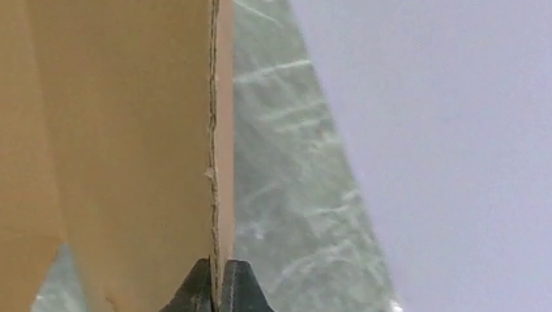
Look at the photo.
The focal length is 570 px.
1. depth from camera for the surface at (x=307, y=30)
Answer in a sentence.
The depth at the surface at (x=307, y=30) is 58.5 centimetres.
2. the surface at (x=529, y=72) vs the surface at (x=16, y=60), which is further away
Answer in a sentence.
Between the surface at (x=529, y=72) and the surface at (x=16, y=60), the object deeper in the scene is the surface at (x=529, y=72).
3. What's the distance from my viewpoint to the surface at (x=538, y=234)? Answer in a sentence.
The depth of the surface at (x=538, y=234) is 51.9 centimetres.
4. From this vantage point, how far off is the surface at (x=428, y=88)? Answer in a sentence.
The distance from the camera to the surface at (x=428, y=88) is 52.0 centimetres.
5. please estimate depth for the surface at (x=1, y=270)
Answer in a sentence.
Seen from the camera, the surface at (x=1, y=270) lies at a depth of 33.9 centimetres.
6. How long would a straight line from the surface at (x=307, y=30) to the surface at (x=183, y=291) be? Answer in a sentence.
In the real scene, the surface at (x=307, y=30) and the surface at (x=183, y=291) are separated by 50.0 centimetres, point to point.
